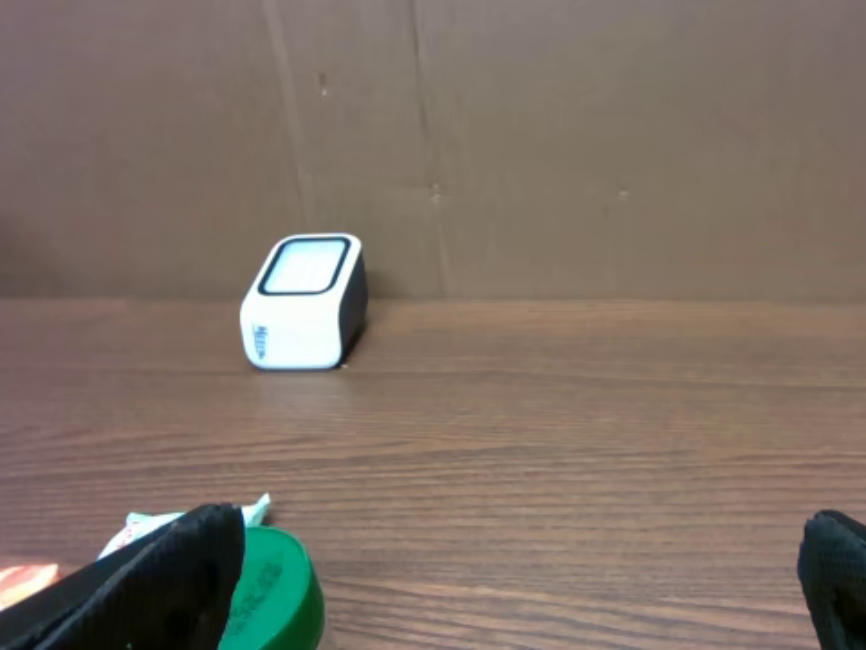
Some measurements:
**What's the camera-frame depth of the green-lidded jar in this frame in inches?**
8.1 inches from the camera.

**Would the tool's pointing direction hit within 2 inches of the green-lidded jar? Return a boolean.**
False

